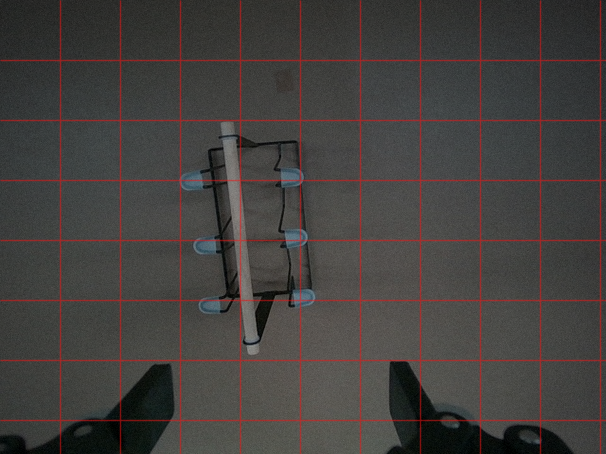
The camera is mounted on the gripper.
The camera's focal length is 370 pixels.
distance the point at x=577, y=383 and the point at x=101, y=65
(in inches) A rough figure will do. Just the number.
35

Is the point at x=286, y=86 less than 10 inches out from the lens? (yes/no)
no

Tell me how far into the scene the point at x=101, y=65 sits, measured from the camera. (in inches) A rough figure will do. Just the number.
20

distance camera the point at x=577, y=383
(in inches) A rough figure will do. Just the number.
23

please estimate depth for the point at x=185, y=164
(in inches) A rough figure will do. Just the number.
21

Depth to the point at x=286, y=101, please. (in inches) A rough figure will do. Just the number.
21

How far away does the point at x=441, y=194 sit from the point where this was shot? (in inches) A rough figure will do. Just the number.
21

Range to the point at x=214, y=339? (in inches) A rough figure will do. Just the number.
23

